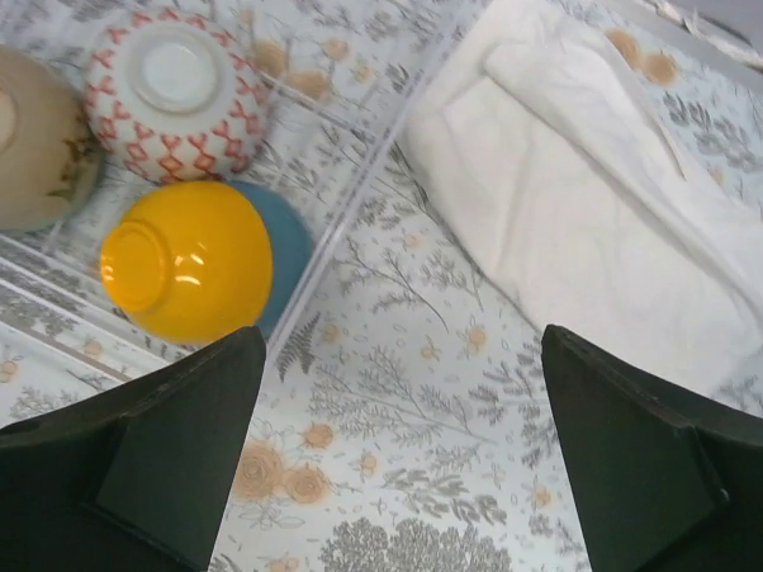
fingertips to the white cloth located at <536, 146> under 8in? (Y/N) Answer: N
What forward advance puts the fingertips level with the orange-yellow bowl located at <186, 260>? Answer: Roughly 4.2in.
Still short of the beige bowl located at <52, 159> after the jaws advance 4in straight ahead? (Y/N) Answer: Y
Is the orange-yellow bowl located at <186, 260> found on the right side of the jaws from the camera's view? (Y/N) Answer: N
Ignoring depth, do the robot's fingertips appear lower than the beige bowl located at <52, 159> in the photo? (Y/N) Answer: Y.
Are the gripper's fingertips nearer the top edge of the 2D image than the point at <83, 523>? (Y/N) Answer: Y.
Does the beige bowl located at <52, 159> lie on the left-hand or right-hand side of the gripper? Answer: I'm going with left.
